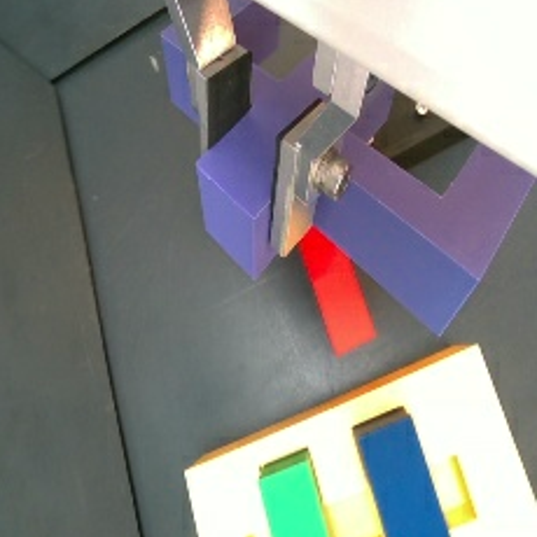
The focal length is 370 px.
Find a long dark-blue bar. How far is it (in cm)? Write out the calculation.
Position in the image: (416, 528)
Edge pixels: (376, 503), (434, 485)
Size in the image = √((434 - 376)² + (503 - 485)²) = 61 px
Physical size ≈ 3.7 cm
Depth = focal length × physical size / size in the image = 370 × 3.7 / 61 = 22.4 cm
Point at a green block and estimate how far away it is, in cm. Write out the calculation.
Position in the image: (288, 484)
Edge pixels: (270, 521), (320, 508)
Size in the image = √((320 - 270)² + (521 - 508)²) = 52 px
Physical size ≈ 3.4 cm
Depth = focal length × physical size / size in the image = 370 × 3.4 / 52 = 24.2 cm
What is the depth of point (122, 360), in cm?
37.5
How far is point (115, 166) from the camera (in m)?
0.405
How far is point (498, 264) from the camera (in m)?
0.309
